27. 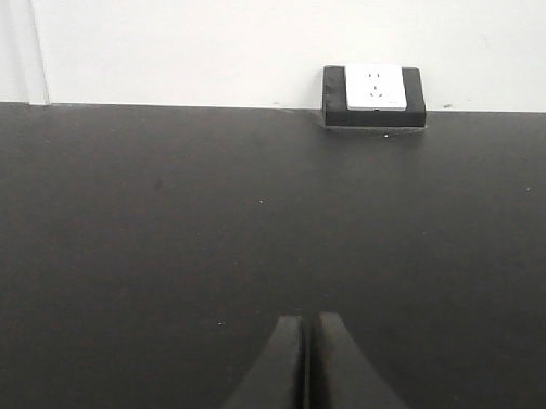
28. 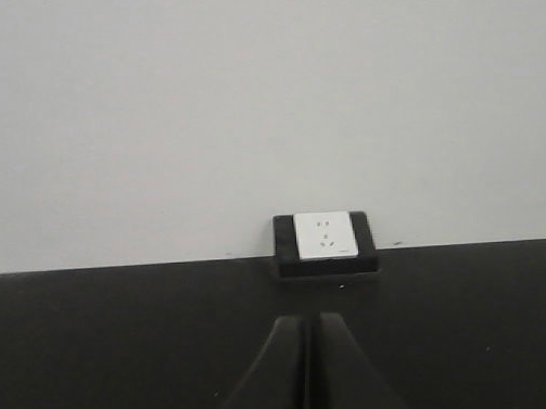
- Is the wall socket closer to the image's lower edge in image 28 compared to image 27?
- yes
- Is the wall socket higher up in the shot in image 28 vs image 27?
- no
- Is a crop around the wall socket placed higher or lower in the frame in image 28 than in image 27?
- lower
